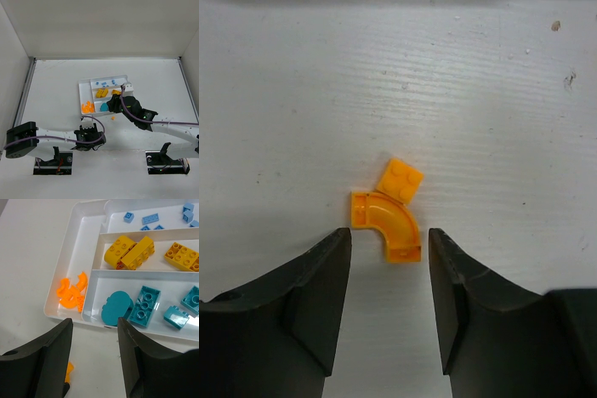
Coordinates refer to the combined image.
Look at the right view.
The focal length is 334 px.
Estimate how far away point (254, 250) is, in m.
0.15
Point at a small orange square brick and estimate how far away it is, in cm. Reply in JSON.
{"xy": [400, 178], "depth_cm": 15.1}
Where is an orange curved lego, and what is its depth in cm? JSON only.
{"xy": [385, 226], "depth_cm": 15.2}
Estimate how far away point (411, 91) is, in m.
0.15
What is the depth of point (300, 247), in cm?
14.9
